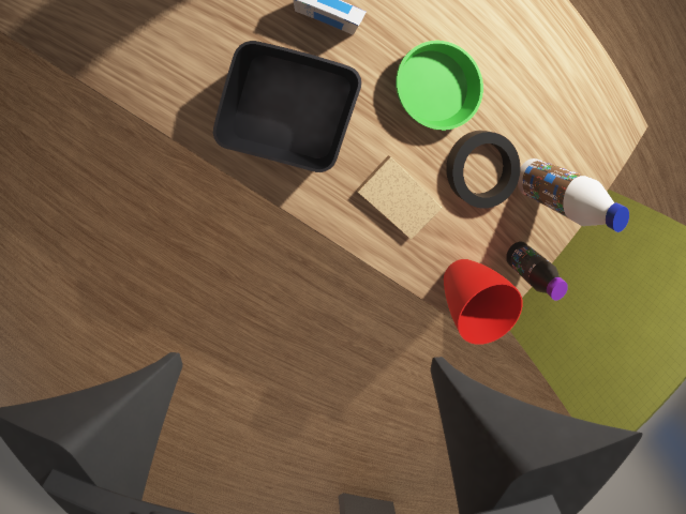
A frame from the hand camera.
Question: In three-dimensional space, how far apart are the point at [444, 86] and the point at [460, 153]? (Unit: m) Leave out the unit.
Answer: 0.092

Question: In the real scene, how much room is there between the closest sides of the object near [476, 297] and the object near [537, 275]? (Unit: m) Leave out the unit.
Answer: 0.037

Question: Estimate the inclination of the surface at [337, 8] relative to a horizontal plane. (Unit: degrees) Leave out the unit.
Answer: 1

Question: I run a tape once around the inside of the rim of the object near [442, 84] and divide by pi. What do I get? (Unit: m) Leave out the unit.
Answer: 0.106

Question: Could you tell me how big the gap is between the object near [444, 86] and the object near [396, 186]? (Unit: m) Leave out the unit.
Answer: 0.056

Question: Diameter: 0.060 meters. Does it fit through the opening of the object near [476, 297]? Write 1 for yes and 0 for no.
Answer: 1

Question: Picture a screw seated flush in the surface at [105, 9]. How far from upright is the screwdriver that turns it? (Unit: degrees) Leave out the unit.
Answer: 0

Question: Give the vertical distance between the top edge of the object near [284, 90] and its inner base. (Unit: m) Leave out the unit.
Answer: 0.078

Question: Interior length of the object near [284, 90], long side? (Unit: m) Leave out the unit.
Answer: 0.128

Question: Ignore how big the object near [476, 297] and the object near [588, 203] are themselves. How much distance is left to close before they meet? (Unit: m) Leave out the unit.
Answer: 0.114

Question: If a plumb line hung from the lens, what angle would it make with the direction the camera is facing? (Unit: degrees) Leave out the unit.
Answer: 26

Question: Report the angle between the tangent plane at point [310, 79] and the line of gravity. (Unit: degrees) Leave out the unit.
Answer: 90

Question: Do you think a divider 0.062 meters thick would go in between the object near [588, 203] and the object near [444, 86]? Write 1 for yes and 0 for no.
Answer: 1

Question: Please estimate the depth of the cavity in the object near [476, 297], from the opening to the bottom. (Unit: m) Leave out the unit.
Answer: 0.108

